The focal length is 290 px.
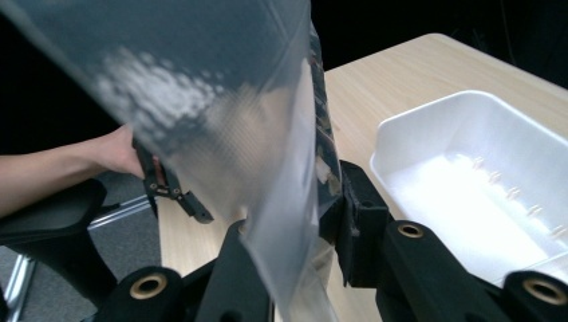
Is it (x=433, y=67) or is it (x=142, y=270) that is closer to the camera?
(x=142, y=270)

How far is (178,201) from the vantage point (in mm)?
304

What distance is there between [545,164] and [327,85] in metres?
0.343

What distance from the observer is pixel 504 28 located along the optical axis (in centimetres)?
114.7

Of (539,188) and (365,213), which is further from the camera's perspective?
(539,188)

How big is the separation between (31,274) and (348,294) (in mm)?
1490

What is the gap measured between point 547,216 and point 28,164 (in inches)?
23.23

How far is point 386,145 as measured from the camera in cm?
32.3

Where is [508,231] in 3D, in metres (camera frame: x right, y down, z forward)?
(0.229, 0.072, 0.294)

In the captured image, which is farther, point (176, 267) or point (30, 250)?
point (30, 250)

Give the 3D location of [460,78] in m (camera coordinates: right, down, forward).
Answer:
(0.291, -0.136, 0.477)

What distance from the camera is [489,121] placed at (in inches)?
12.33

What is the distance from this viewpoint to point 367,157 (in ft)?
1.302

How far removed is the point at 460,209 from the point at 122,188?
1.485 metres

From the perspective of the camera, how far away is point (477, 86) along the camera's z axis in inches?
17.95

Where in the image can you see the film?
(255, 134)

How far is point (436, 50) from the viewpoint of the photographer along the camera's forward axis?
0.545m

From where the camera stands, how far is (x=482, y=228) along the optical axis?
30.1cm
